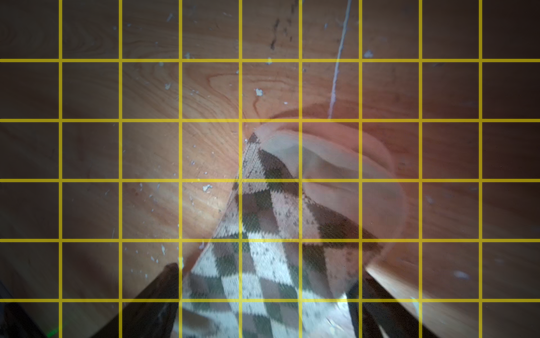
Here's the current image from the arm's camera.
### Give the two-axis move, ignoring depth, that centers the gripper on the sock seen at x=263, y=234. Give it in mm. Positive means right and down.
1, -2

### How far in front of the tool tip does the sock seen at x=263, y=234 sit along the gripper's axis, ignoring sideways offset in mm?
21

